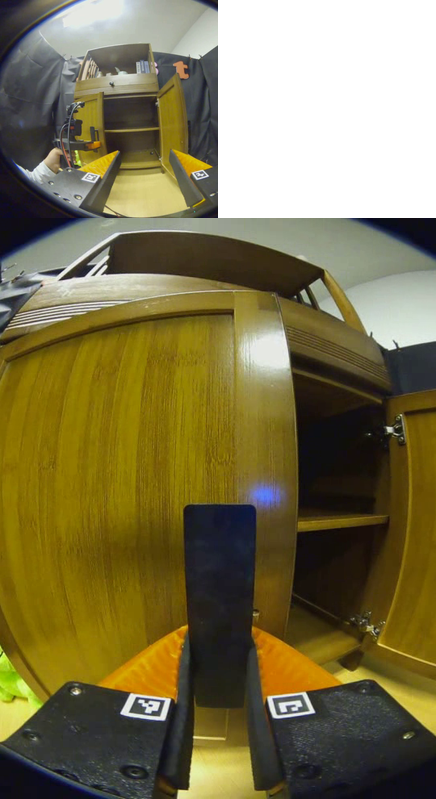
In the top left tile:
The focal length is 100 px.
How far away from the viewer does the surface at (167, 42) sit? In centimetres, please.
I'd say 159.6 cm.
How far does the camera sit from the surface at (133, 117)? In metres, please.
It's 0.873 m away.
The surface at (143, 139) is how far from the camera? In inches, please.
33.6 in from the camera.
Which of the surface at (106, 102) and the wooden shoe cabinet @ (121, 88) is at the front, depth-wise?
The wooden shoe cabinet @ (121, 88) is nearer.
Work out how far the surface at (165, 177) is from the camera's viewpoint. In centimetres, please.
Roughly 38.6 cm from the viewpoint.
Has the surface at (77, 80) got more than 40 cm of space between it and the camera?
Yes
